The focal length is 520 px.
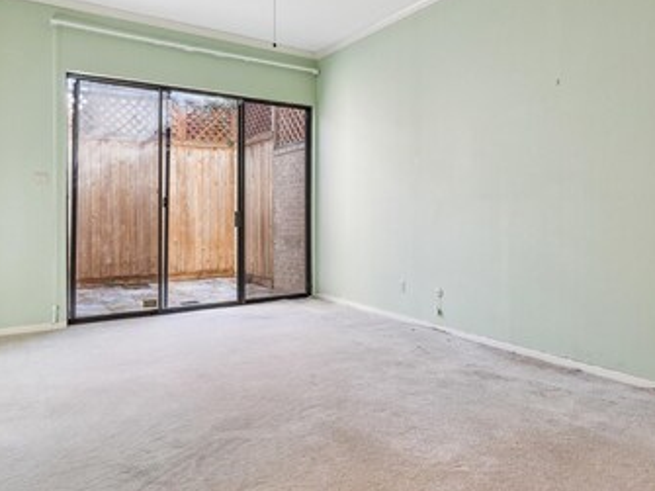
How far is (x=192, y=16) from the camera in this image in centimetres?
483

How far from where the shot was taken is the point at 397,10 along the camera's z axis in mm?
4620

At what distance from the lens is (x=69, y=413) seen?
2.66 m

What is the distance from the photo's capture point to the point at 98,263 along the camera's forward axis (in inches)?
204

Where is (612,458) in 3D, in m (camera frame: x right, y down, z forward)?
(1.16, 0.86, 2.14)

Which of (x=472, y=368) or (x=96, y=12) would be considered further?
(x=96, y=12)

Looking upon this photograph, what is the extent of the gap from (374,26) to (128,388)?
3.87 metres

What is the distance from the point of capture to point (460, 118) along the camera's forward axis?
409cm

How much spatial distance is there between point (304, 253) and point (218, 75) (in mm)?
2171

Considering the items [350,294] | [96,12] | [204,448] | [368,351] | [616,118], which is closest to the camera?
[204,448]

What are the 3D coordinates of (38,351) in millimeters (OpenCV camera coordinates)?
(-2074, 747, 3825)

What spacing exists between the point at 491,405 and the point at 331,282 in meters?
3.21

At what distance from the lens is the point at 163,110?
501 centimetres

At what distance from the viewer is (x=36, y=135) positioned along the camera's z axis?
437 cm

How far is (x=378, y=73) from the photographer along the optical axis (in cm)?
499

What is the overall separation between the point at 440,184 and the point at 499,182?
2.01ft

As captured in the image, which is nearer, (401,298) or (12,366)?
(12,366)

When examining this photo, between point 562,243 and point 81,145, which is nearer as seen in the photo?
point 562,243

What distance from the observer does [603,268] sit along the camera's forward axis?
10.3 feet

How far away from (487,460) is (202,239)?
4.55 m

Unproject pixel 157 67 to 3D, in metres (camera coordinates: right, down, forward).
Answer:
(-1.62, -1.71, 4.92)

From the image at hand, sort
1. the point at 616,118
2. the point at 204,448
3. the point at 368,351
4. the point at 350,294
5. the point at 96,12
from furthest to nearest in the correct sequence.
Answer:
the point at 350,294, the point at 96,12, the point at 368,351, the point at 616,118, the point at 204,448

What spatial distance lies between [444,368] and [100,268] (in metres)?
3.57
